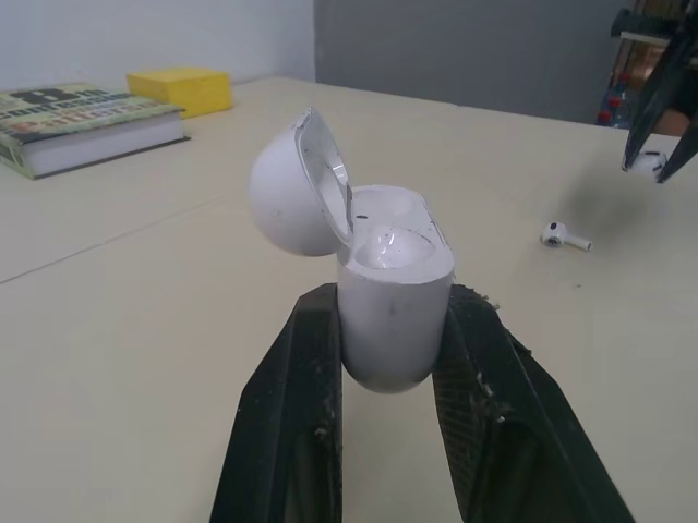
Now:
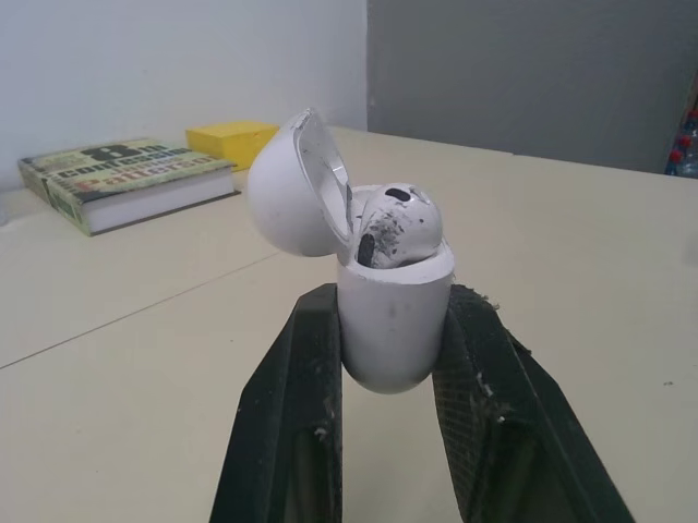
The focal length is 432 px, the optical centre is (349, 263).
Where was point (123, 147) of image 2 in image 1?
[58, 91]
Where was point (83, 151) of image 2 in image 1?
[12, 94]
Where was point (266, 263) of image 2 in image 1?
[222, 201]
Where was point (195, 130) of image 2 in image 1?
[136, 75]
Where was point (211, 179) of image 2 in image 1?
[158, 123]
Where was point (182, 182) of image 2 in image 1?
[129, 126]
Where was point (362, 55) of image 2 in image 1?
[309, 2]
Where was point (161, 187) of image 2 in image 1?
[107, 131]
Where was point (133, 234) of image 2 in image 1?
[81, 178]
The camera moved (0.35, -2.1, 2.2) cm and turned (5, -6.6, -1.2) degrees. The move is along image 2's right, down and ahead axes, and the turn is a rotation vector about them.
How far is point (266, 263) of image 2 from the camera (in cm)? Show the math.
Match in image 1: (222, 201)
Lens distortion: small
Corrected for the turn = (222, 201) rotated by (-5, 6.6, 1.2) degrees = (276, 238)
Shift in y = 238 − 263 = -25 px
Pixels from centre = 238 − 263 = -25 px
Depth = (focal length × move down − pixels from centre × move ahead) ÷ shift = (432 × (-2.1) − (-25) × 2.2) ÷ (-25) = (-907.2 − (-55)) ÷ (-25) = -852.2 ÷ (-25) = 34.1 cm
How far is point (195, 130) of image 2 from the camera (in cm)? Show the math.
Match in image 1: (136, 75)
Lens distortion: small
Corrected for the turn = (136, 75) rotated by (-5, 6.6, 1.2) degrees = (204, 122)
Shift in x = 204 − 195 = 9 px, too small to triangulate
Estimated depth ≈ 65.2 cm
